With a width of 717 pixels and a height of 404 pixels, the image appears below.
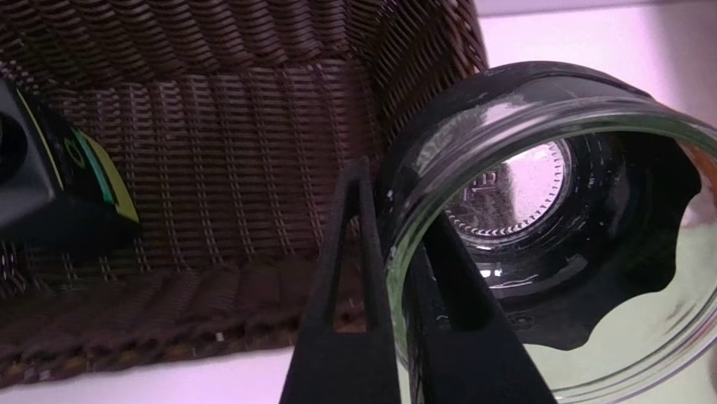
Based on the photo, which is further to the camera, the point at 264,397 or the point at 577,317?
the point at 264,397

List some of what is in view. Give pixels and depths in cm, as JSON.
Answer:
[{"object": "jar", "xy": [579, 224], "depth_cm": 13.1}, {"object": "basket", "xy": [174, 31], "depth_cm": 27.9}]

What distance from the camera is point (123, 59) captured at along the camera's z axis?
0.968 feet

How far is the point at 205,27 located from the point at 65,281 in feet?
0.56

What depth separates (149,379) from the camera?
0.29 m

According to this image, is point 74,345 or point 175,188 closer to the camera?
point 74,345

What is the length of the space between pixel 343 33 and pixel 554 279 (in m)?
0.22

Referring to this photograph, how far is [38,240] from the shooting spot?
22.2cm

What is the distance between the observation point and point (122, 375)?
0.29 m

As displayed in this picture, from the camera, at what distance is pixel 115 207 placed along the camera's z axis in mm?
251

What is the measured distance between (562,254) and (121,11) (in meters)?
0.25

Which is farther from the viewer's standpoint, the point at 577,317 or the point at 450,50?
the point at 450,50

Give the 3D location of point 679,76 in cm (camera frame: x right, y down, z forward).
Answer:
(23.0, -9.0, 36.0)

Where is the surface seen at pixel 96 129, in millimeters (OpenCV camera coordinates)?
(-167, -46, 309)

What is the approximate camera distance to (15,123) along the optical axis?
19.2 cm

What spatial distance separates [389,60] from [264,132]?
9.1cm

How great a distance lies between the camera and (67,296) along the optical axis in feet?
0.90
